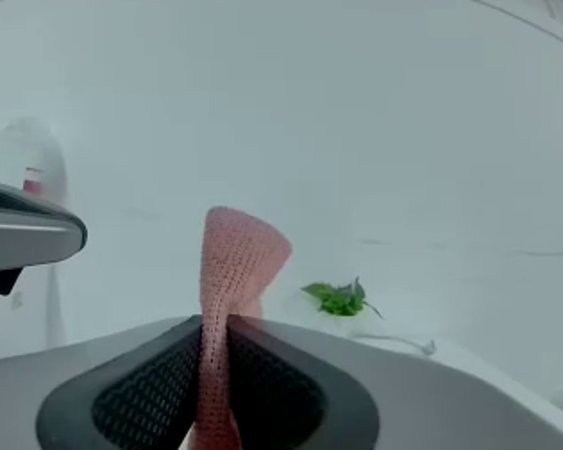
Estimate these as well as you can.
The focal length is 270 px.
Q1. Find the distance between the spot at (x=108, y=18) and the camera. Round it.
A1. I'd estimate 78 centimetres.

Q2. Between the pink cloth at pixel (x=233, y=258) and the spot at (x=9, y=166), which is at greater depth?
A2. It's the spot at (x=9, y=166).

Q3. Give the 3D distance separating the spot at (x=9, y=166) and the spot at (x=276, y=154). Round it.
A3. I get 113 centimetres.

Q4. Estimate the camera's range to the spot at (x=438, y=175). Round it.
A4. The depth is 92 centimetres.

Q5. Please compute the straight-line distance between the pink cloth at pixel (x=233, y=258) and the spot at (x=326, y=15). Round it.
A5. About 112 centimetres.

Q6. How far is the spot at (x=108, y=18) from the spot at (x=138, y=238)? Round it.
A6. Straight line: 95 centimetres.

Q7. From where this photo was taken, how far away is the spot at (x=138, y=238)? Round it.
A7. It's about 85 centimetres away.

